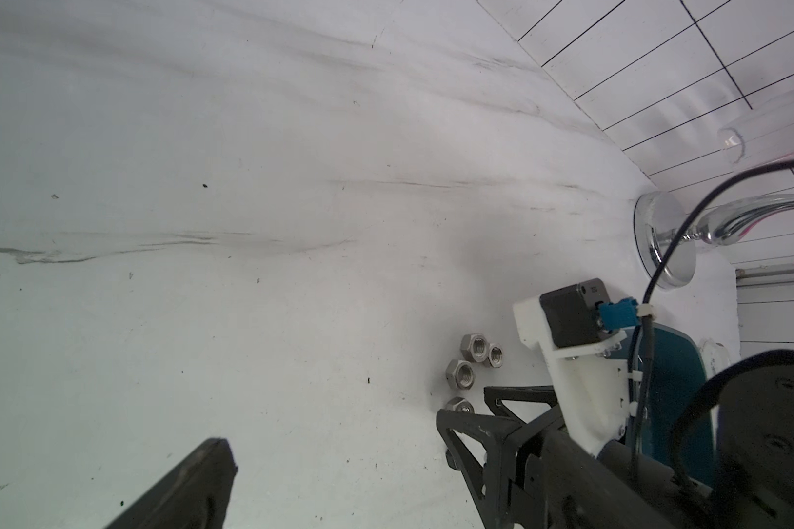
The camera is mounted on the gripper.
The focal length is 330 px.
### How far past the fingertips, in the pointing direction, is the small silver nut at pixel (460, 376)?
16.0 cm.

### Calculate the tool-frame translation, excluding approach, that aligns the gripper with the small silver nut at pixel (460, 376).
Go 8.1 cm right and 13.4 cm down.

